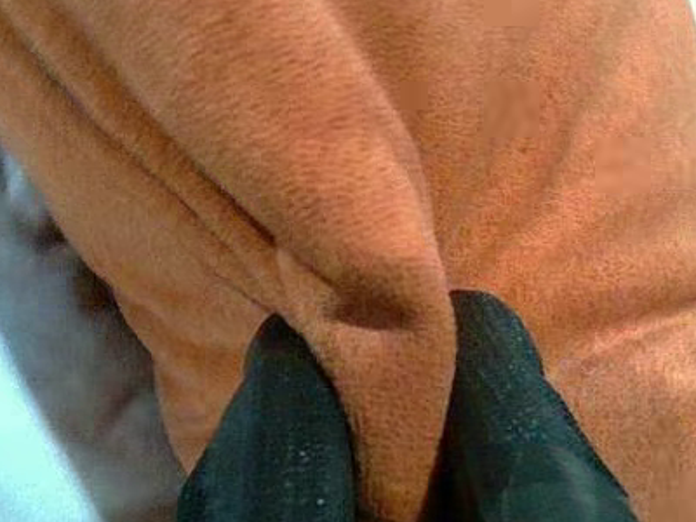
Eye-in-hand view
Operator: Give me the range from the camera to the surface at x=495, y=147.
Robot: 10.2 centimeters
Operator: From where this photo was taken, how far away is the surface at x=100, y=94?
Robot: 7.8 centimeters
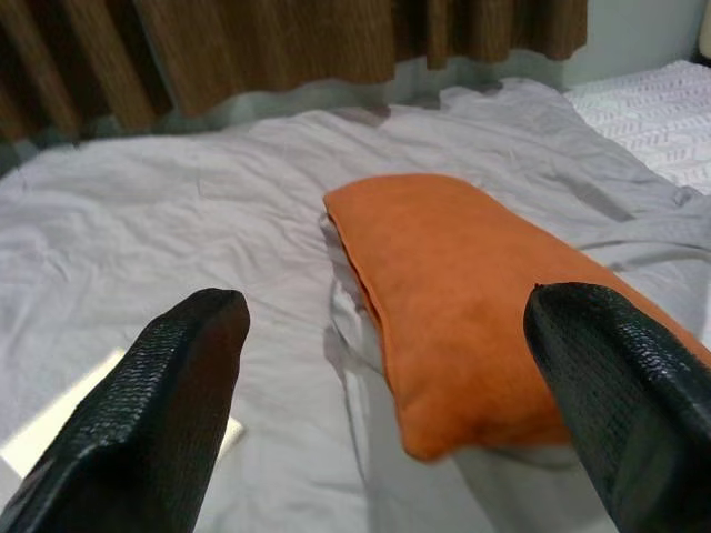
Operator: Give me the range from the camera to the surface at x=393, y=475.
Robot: 36.6 centimeters
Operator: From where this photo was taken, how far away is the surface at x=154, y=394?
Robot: 6.2 centimeters
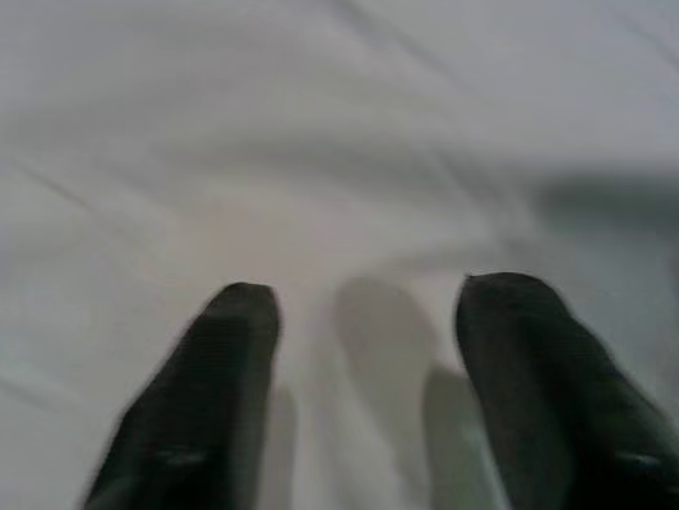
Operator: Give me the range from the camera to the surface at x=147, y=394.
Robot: 6.7 centimeters
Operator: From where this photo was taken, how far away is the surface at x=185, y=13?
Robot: 18.0 centimeters
